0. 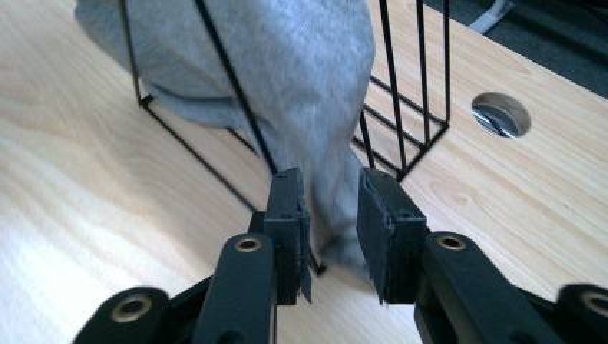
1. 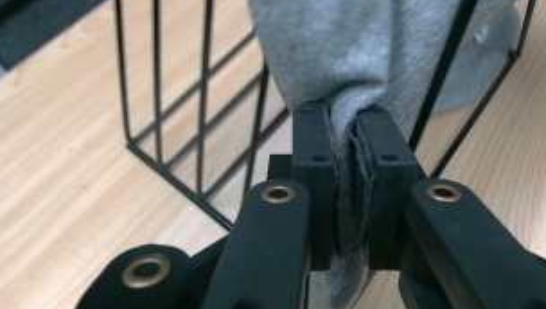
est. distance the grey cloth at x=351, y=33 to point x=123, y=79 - 18.0 cm.
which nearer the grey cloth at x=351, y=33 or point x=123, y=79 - The grey cloth at x=351, y=33.
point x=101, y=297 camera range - 5.8 cm.
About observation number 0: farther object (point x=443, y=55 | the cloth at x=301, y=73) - Point x=443, y=55.
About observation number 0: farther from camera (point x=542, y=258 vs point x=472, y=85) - Point x=472, y=85.
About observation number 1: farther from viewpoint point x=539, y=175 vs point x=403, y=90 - Point x=539, y=175.
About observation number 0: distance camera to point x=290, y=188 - 9.2 cm.
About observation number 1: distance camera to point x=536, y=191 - 18.9 cm.
